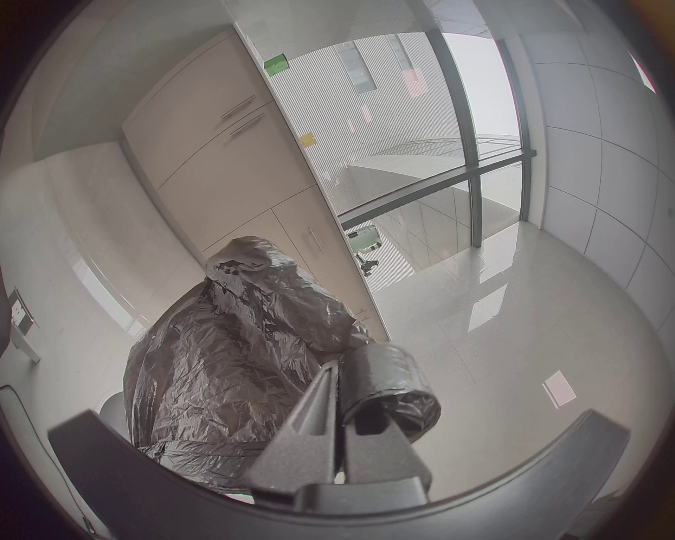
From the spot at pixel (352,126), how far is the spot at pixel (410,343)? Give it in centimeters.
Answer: 159.4
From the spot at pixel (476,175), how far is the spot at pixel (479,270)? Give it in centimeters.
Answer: 84.9
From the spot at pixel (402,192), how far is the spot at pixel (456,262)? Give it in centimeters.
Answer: 96.7
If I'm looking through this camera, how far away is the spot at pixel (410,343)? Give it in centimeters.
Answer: 125.9
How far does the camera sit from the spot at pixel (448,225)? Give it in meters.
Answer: 1.529
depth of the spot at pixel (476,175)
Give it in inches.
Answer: 44.7
